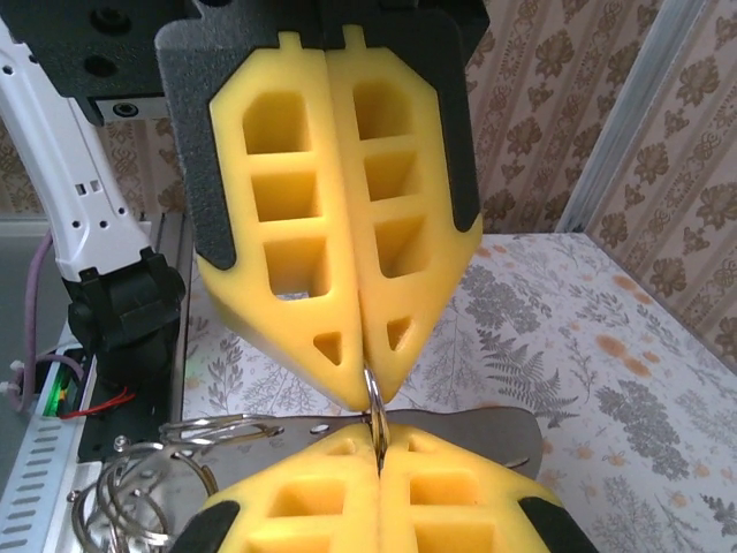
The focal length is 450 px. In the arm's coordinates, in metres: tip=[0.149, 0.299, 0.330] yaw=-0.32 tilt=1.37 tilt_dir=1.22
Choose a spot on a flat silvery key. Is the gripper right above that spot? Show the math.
Flat silvery key: at (495, 417)
Where the gripper would land: (377, 447)
Offset right in the picture ≈ 0.187 m
Offset up in the picture ≈ 0.249 m
Picture right, in the arm's axes = (cos(yaw), sin(yaw)) = (cos(-0.32), sin(-0.32)) = (0.949, -0.315)
Picture up, in the arm's axes = (-sin(yaw), cos(yaw)) = (0.315, 0.949)
Move = offset right * picture right + offset up * picture up = 0.187 * (0.949, -0.315) + 0.249 * (0.315, 0.949) = (0.256, 0.177) m
Goal = tip + move = (0.149, 0.299) + (0.256, 0.177) = (0.405, 0.476) m
Length of the move = sqrt(0.256^2 + 0.177^2) = 0.311 m
Lined up (within 0.02 m)? 0.311 >= 0.02, so no
